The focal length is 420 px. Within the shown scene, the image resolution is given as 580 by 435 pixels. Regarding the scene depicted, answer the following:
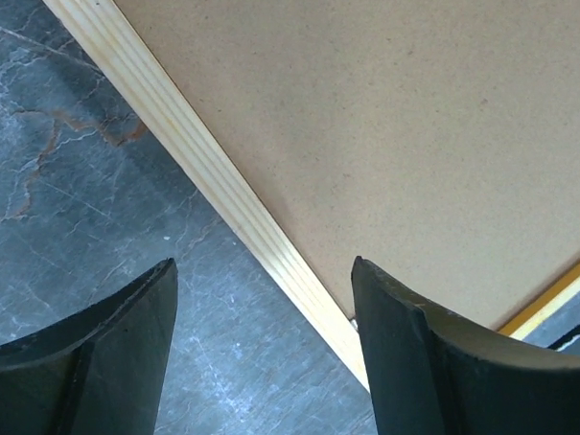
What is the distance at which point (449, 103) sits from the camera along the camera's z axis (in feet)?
0.611

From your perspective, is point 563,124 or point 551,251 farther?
point 551,251

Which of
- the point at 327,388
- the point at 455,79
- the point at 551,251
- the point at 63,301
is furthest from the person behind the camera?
the point at 551,251

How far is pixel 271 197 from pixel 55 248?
0.277 ft

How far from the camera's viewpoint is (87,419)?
73mm

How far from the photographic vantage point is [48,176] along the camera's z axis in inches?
5.40

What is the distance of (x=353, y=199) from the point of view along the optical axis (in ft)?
0.618

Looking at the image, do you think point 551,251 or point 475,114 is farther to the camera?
point 551,251

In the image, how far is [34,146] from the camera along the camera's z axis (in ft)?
0.432

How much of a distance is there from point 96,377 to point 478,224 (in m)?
0.207

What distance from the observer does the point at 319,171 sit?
0.176 meters

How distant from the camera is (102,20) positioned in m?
0.120

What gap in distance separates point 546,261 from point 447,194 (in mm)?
113

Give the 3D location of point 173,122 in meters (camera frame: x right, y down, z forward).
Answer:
(-0.040, -0.032, 0.140)

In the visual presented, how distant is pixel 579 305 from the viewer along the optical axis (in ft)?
1.093

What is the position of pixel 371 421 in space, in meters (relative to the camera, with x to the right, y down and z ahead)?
(0.054, 0.136, 0.278)

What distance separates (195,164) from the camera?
148mm

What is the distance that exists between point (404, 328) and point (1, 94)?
133mm

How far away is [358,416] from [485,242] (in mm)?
136

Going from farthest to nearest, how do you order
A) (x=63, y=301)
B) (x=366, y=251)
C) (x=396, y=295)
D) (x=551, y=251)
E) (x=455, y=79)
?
(x=551, y=251)
(x=366, y=251)
(x=455, y=79)
(x=63, y=301)
(x=396, y=295)

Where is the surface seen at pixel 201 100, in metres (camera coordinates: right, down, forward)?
(-0.031, -0.041, 0.145)

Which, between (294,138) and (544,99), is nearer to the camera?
(294,138)

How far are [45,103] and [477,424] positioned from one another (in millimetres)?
142
